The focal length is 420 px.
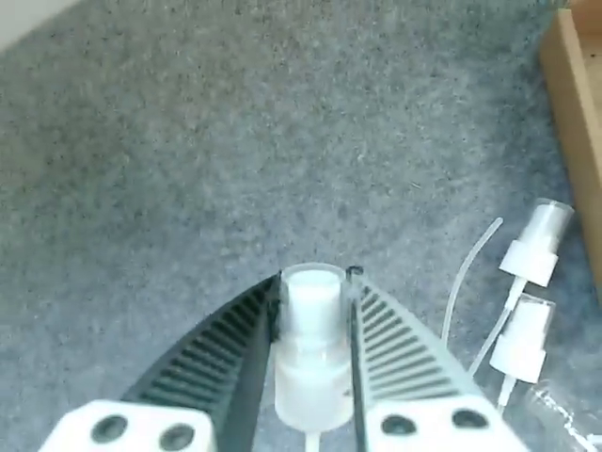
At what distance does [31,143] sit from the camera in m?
0.30

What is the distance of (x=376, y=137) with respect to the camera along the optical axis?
0.24 m

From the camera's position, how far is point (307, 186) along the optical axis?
0.25 m

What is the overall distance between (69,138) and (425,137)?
0.783ft

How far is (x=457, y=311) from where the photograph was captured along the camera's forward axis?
23.4 centimetres

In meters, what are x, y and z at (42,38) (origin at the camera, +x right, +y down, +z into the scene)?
(-0.183, -0.132, 0.301)

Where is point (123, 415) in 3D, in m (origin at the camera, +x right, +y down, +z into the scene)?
(-0.032, 0.034, 0.076)

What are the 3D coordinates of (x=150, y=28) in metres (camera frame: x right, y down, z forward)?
(-0.098, -0.128, 0.279)

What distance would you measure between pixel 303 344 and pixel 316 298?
1.5 centimetres

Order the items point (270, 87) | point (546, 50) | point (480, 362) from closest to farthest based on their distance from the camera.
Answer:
point (546, 50) < point (480, 362) < point (270, 87)

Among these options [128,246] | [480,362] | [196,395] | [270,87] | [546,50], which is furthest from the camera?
[128,246]

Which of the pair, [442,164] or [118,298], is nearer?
[442,164]

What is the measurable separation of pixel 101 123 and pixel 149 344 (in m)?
0.15

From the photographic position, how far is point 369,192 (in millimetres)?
245

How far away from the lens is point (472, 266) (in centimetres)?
23.1

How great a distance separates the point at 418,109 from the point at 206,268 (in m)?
0.16

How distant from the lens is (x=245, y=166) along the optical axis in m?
0.26

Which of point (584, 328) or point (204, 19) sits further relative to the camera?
point (204, 19)

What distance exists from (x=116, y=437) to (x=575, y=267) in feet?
0.74

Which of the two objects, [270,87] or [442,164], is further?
[270,87]

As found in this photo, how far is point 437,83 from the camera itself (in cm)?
23.5

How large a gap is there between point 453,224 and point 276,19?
0.526 ft

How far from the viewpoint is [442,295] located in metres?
0.24
